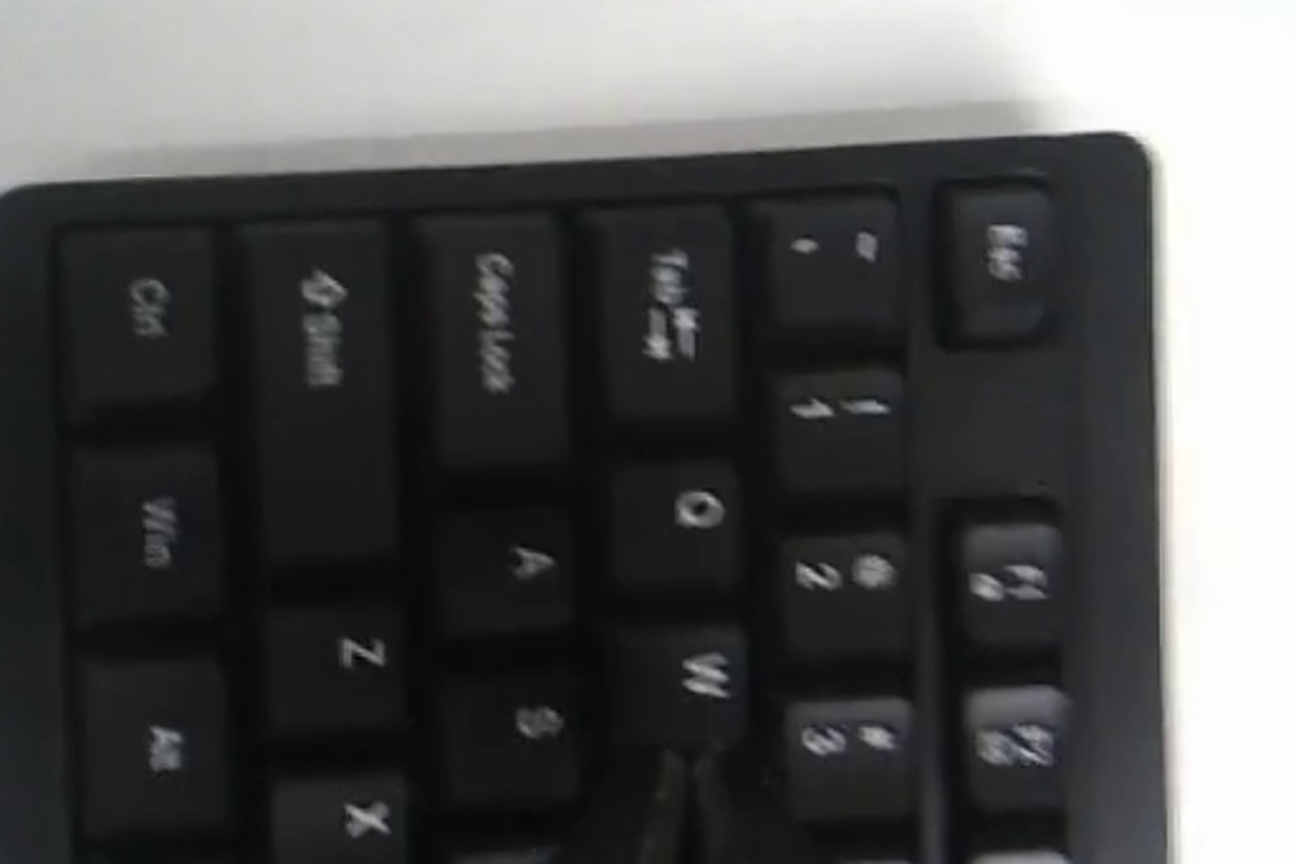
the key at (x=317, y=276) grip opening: 0.6 inches
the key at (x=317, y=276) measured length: 1.5 inches
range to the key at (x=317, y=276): 5.4 inches
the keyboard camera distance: 5.4 inches
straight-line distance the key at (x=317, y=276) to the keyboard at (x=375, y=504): 1.0 inches
